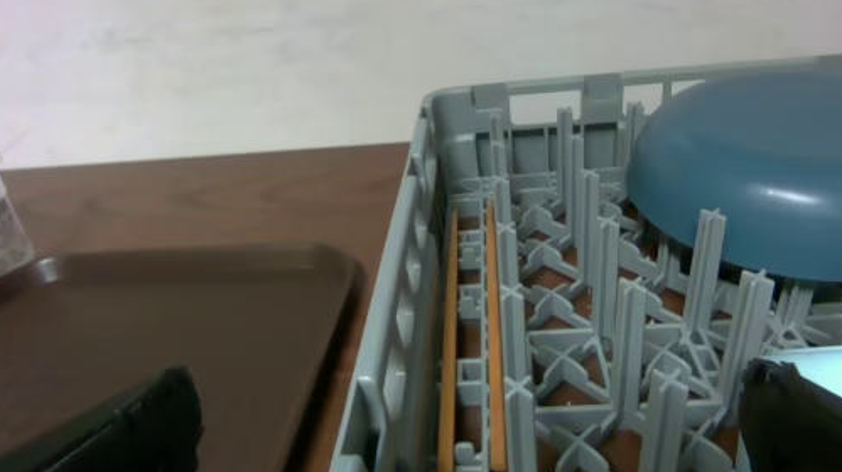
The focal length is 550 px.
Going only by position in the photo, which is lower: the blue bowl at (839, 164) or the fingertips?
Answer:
In the photo, the fingertips appear lower than the blue bowl at (839, 164).
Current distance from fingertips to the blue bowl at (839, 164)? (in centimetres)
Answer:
The blue bowl is 28 cm away.
